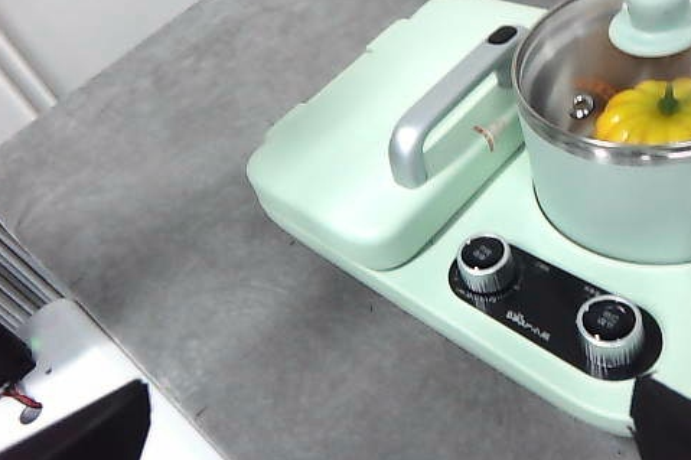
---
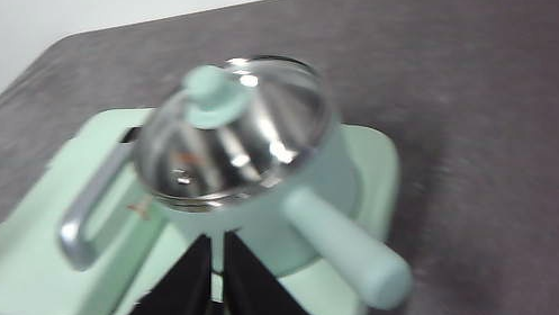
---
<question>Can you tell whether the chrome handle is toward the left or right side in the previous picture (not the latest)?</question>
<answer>right</answer>
